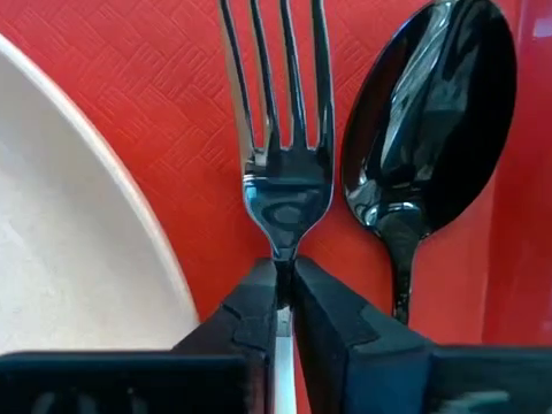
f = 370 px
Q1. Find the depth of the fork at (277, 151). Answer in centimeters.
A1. 10.0 cm

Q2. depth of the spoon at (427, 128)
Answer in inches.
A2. 3.8 in

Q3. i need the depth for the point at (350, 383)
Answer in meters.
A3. 0.061 m

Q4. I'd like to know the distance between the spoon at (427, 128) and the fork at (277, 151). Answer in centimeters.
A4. 3.8 cm

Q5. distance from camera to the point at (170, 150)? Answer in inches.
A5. 4.7 in

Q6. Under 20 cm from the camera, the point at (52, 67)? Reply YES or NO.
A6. YES

